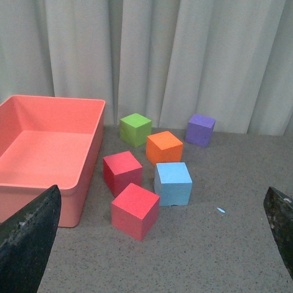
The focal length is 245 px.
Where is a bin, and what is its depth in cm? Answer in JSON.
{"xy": [90, 153], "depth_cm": 46.3}
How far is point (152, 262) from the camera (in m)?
0.376
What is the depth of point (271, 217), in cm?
9.5
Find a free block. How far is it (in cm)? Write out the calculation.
Pixel: (173, 182)
Edges: (171, 162), (174, 205)
Size in the image = sqrt((174 - 171)^2 + (205 - 162)^2) = 43 px
Actual size: about 8.3 cm
Distance = focal length * actual size / size in the image = 245 * 8.3 / 43 = 47.3 cm
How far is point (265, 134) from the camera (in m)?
0.736
